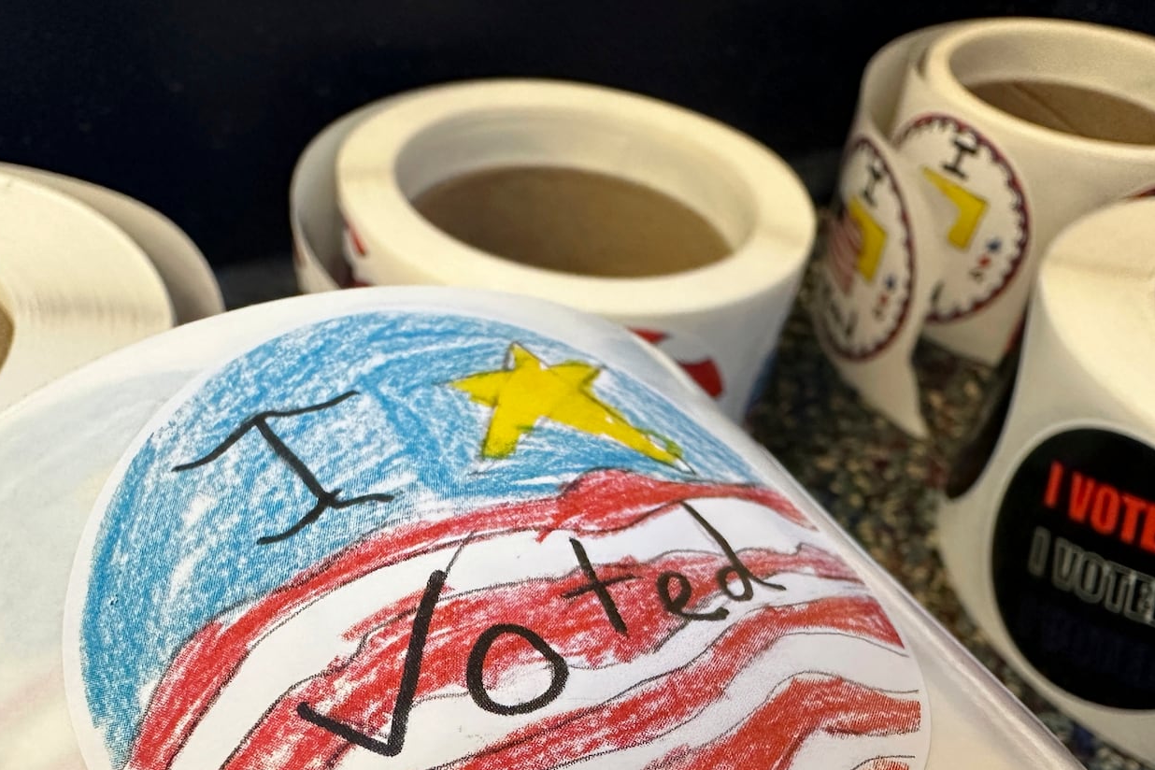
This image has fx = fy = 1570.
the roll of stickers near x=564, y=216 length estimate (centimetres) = 11.7
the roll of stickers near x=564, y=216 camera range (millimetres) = 382
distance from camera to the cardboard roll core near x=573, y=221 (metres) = 0.382
